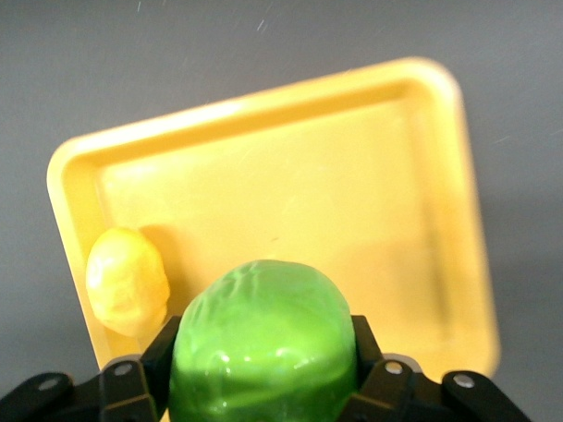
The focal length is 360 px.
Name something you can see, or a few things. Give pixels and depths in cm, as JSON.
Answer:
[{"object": "tray", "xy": [263, 115], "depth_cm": 28.3}, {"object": "potato", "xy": [127, 282], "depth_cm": 26.6}, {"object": "apple", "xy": [260, 346], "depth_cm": 11.7}]

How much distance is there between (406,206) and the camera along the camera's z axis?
0.296m

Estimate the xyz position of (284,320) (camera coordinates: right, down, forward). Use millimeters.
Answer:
(1, 38, 124)

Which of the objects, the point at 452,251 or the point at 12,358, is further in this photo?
the point at 12,358

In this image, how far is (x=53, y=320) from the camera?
0.344 meters

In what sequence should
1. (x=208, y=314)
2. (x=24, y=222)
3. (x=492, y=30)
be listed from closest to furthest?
(x=208, y=314) → (x=492, y=30) → (x=24, y=222)

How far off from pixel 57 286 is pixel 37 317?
0.039 meters

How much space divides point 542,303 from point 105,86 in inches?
16.46

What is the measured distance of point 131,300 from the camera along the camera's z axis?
10.57 inches

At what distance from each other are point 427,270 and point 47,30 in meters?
0.386

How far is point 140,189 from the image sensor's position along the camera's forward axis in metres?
0.317

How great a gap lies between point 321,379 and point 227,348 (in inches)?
1.26

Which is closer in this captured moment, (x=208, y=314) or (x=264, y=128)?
(x=208, y=314)

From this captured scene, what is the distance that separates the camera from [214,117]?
0.919 ft

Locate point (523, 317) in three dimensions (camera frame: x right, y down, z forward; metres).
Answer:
(0.207, 0.091, 0.302)

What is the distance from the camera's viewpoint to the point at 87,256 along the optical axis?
0.964 feet

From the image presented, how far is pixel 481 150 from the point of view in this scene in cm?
28.7

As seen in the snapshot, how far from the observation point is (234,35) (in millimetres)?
294
